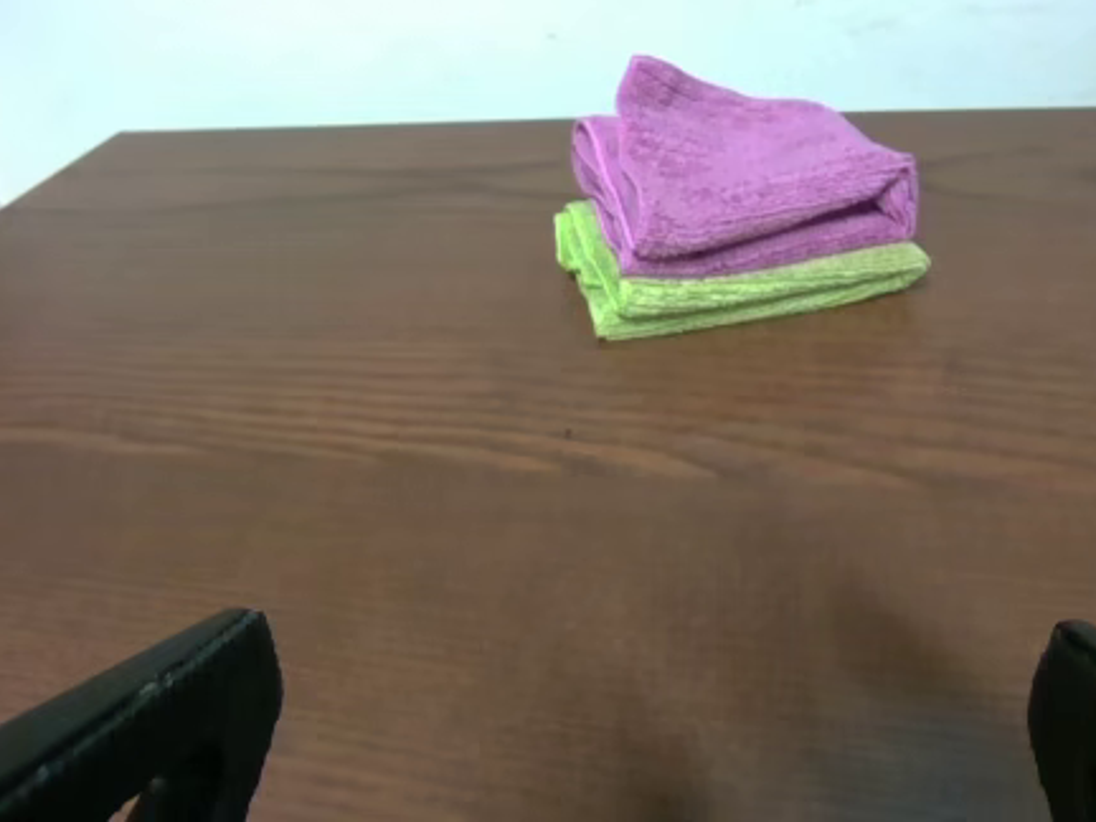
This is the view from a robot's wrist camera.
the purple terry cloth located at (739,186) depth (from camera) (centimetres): 37
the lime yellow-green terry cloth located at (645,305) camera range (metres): 0.37
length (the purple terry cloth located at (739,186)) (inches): 6
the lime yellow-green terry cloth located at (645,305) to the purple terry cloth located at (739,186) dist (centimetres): 7
